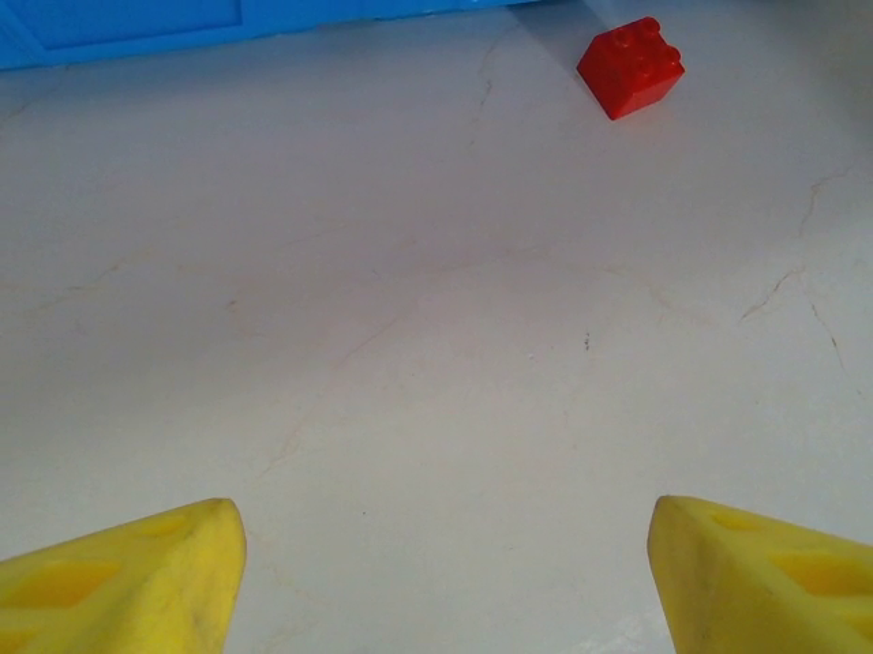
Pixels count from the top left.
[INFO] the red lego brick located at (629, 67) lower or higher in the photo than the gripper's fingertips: higher
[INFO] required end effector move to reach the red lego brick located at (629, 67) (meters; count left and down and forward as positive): [-0.079, -0.073, 0.183]
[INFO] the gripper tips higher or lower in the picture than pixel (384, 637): higher
